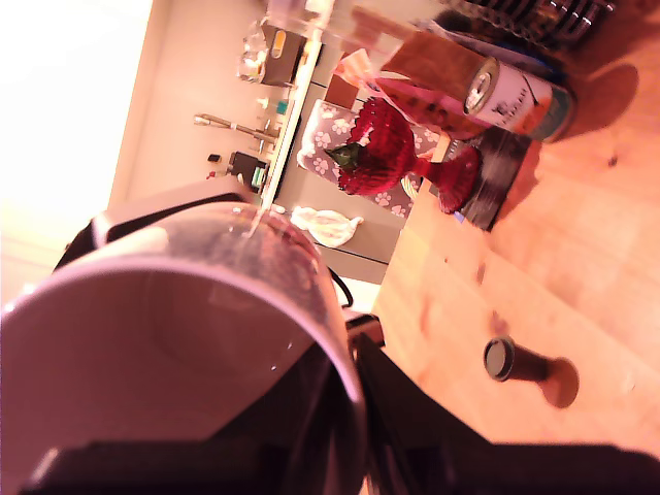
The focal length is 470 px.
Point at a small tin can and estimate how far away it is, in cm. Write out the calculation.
Pixel: (507, 97)
Endpoints: (472, 82), (568, 123)
Apparent size = sqrt((568 - 472)^2 + (123 - 82)^2) = 104 px
True size: about 9.5 cm
Depth = focal length * true size / apparent size = 470 * 9.5 / 104 = 42.9 cm
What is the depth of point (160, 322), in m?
0.161
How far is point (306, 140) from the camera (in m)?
0.958
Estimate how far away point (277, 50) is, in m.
1.810
